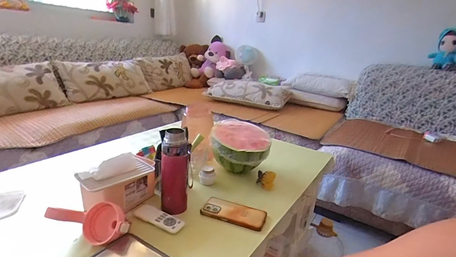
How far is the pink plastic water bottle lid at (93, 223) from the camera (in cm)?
57.6
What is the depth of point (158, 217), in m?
0.65
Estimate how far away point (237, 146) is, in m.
0.86
